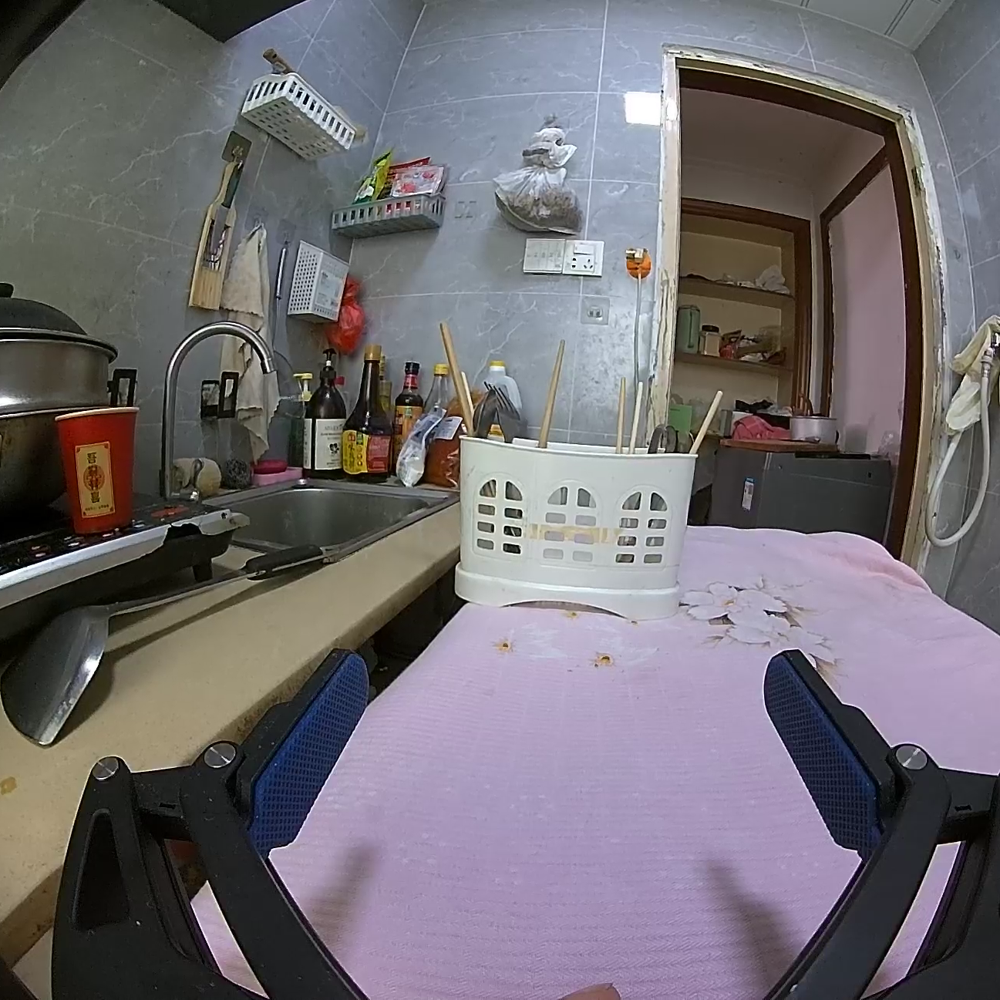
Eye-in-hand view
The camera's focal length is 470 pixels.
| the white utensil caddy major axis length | 0.17 m |
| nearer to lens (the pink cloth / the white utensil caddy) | The pink cloth |
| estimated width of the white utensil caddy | 0.11 m |
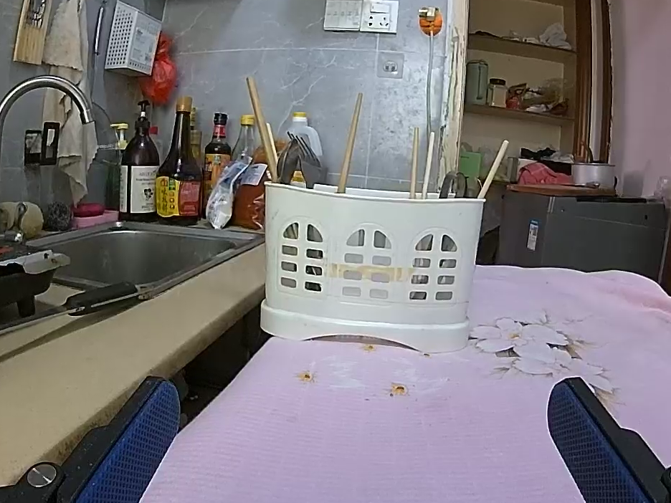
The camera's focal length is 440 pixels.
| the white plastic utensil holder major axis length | 0.17 m |
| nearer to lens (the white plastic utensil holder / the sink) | The white plastic utensil holder |
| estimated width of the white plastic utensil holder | 0.11 m |
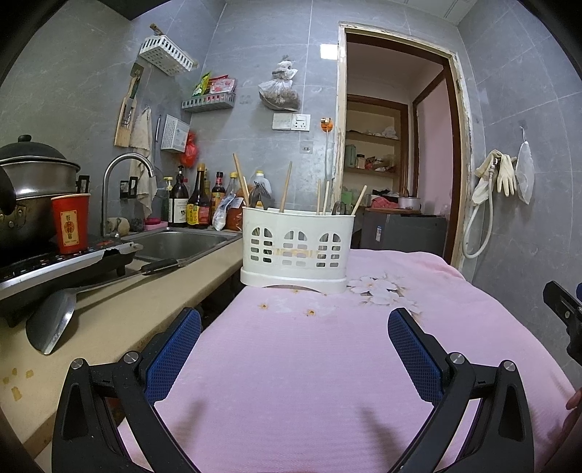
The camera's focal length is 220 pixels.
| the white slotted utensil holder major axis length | 0.17 m |
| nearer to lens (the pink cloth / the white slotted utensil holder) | The pink cloth |
